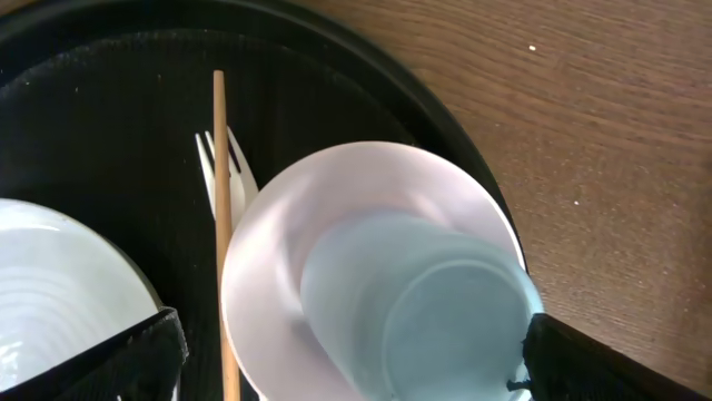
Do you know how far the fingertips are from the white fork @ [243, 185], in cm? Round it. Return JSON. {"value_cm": 11}
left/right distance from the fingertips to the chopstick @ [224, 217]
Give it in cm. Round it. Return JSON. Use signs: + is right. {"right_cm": -6}
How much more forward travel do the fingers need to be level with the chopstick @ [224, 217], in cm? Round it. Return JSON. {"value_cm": 8}
